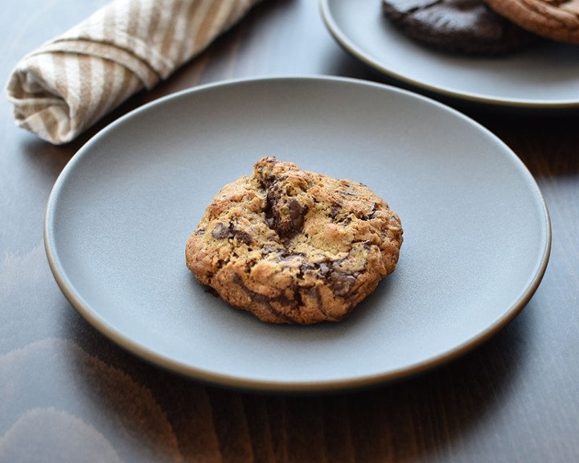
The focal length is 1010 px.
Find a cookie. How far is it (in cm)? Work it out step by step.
Position in the image: (293, 243)
Opposite edges: (186, 247), (401, 243)
Span in pixels = √((401 − 186)² + (247 − 243)²) = 215 px
True span ≈ 8.6 cm
Distance = focal length × true span ÷ span in pixels = 1010 × 8.6 ÷ 215 = 40.4 cm
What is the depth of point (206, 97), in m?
0.507
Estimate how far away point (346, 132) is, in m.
0.498
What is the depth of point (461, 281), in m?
0.408
